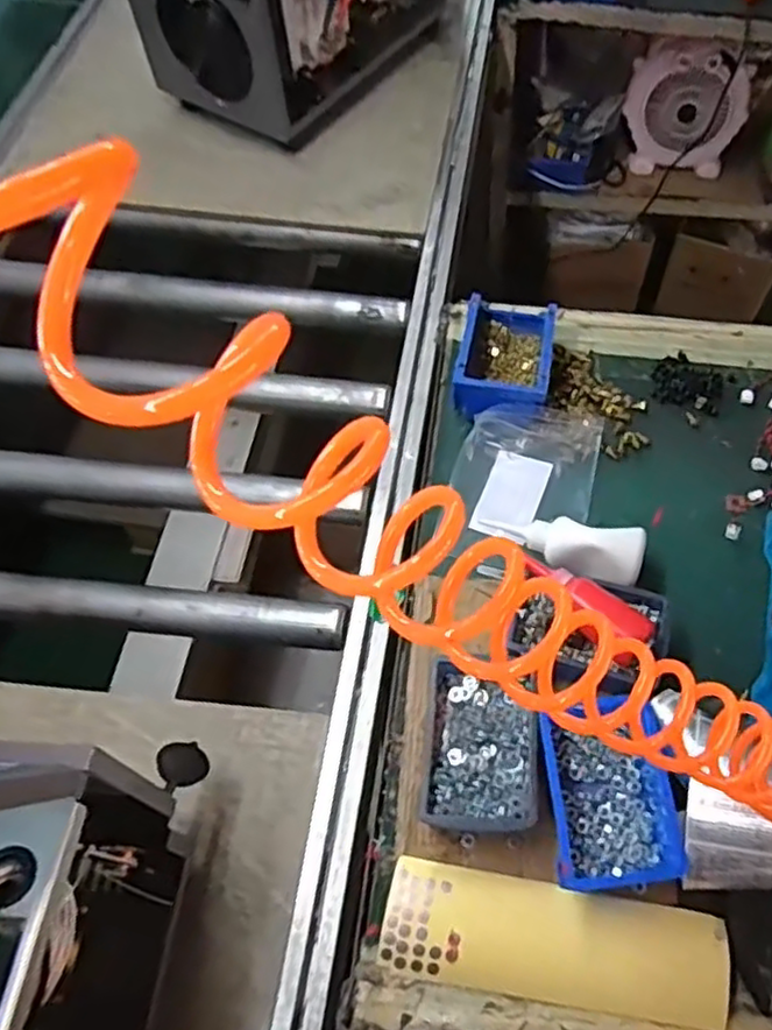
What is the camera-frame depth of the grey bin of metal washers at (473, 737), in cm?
65.4
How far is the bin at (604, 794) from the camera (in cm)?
63.4
